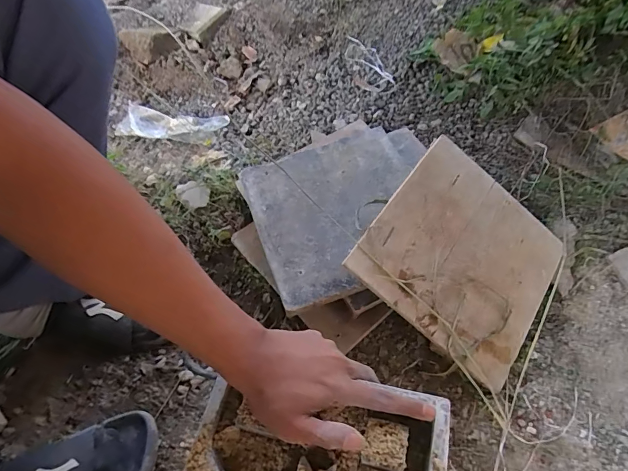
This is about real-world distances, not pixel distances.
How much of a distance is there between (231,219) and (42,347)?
31.3cm

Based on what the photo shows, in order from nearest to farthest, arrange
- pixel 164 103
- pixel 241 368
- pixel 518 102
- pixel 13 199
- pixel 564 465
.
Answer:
pixel 13 199
pixel 241 368
pixel 564 465
pixel 518 102
pixel 164 103

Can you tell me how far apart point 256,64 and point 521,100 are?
1.790 ft

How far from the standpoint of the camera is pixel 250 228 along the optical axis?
24.01 inches

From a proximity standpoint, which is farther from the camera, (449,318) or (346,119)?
(346,119)

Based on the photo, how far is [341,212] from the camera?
558mm

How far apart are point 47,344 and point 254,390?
37.8 centimetres

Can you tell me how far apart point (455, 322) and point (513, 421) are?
0.134 meters

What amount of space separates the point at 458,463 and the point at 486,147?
0.513m

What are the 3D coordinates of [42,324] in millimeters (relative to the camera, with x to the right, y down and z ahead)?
(-352, 115, 522)

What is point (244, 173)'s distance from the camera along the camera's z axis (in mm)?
602

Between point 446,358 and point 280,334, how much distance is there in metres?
0.254

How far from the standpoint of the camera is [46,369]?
548 millimetres

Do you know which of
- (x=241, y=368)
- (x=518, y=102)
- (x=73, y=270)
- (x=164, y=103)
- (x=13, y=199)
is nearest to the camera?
(x=13, y=199)

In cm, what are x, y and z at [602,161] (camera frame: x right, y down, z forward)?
(47.1, -12.1, 61.3)

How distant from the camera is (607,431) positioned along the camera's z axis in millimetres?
448

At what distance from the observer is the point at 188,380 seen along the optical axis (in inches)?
20.93

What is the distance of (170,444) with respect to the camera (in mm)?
498

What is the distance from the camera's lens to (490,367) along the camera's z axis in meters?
0.478

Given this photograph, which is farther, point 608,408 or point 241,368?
point 608,408

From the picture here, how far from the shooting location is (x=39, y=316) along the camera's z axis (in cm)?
50.7

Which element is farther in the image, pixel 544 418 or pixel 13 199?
pixel 544 418

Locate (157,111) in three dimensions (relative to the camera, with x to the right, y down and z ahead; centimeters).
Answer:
(-32.4, -25.7, 82.3)
